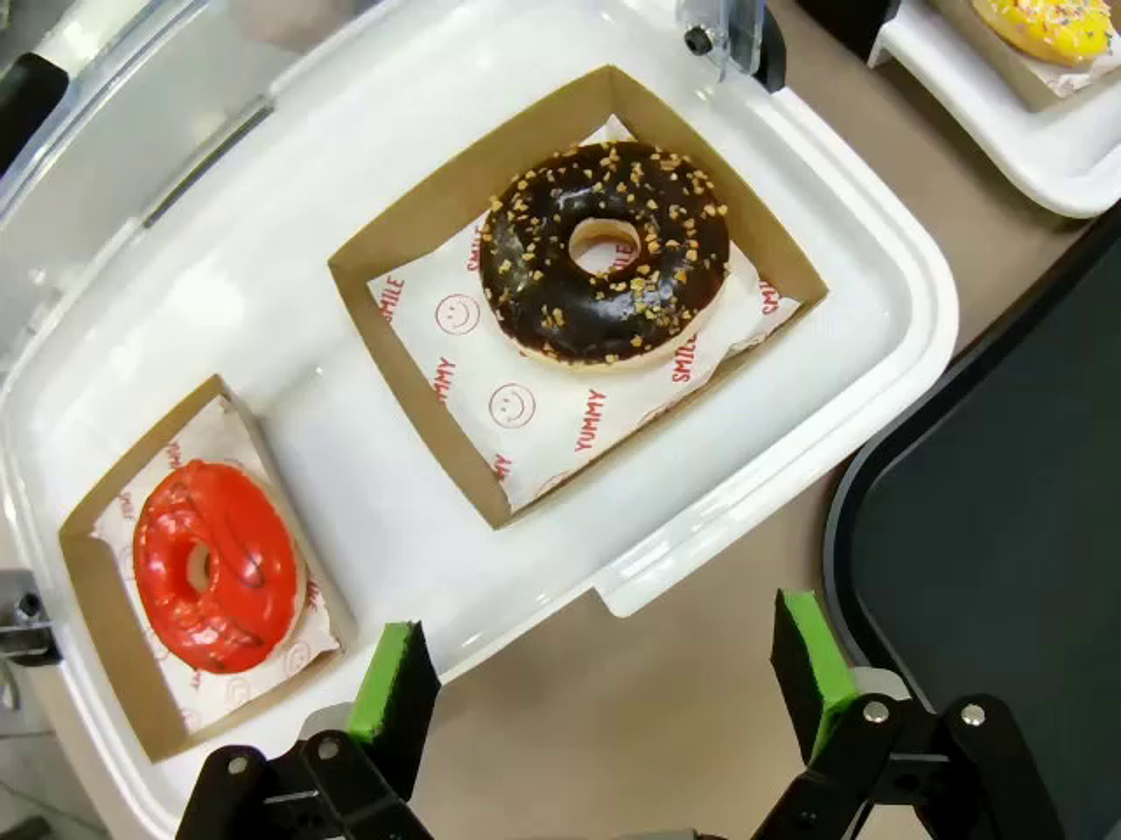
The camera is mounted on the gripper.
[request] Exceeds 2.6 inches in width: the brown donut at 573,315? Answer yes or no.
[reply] yes
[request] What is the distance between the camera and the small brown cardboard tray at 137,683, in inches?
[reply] Roughly 9.8 inches.
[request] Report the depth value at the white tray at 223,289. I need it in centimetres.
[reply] The camera is 28.6 centimetres from the white tray at 223,289.
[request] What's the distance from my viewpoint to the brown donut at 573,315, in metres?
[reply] Around 0.210 metres.
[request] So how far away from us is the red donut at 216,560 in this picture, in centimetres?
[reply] Maybe 22.1 centimetres.
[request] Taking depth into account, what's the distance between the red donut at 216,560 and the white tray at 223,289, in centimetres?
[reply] Close to 14.4 centimetres.
